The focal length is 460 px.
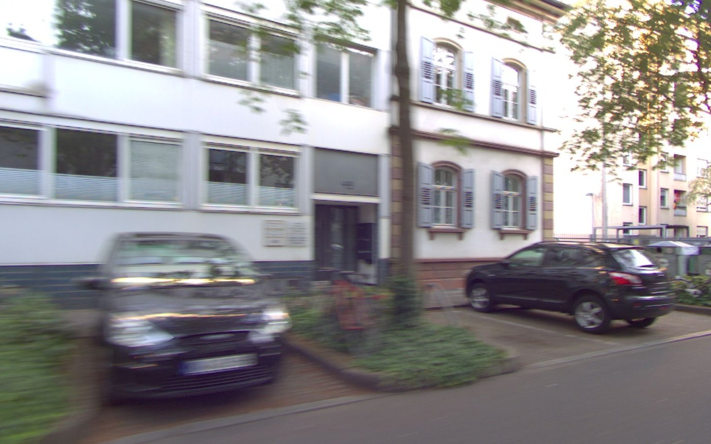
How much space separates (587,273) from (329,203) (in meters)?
7.08

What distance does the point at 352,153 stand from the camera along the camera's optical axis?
12.5 metres

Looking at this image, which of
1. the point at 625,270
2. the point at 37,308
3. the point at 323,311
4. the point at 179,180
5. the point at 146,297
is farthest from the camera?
the point at 179,180

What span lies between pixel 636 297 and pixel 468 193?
7041 mm

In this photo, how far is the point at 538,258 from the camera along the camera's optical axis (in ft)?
30.4

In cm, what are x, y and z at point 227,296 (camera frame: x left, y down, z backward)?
(129, 72, -458)

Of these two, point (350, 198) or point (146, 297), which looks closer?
point (146, 297)

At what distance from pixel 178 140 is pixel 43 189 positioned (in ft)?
9.00

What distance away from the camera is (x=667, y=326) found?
28.2ft

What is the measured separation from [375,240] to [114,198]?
6.58 meters

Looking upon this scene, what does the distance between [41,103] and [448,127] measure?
768cm

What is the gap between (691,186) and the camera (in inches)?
1371

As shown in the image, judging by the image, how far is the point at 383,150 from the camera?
510 inches

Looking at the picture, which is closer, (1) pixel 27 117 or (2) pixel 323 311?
(2) pixel 323 311

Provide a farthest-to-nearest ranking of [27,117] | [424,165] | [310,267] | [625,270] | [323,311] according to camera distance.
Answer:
1. [424,165]
2. [310,267]
3. [27,117]
4. [625,270]
5. [323,311]

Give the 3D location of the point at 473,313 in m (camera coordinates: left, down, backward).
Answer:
(-2.49, 1.85, -9.58)

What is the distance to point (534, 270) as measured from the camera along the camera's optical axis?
9.23 meters

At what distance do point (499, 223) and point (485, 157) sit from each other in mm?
2143

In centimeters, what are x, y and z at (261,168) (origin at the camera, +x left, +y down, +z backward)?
(287, -156, -1399)

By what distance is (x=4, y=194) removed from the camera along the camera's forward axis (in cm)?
849

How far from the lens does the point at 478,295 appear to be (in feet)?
34.1

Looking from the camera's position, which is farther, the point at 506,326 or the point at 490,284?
the point at 490,284

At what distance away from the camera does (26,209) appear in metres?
8.61
